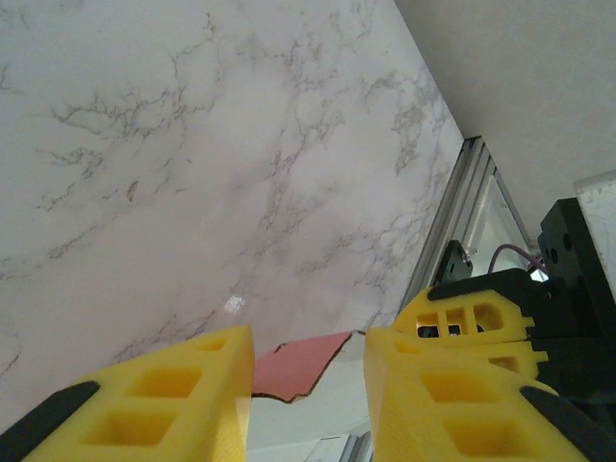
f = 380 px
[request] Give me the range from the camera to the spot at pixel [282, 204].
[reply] 34.0 centimetres
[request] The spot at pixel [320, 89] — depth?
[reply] 38.1 centimetres
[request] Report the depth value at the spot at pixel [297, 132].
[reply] 35.8 centimetres
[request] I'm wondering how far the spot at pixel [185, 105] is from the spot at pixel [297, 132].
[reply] 11.3 centimetres
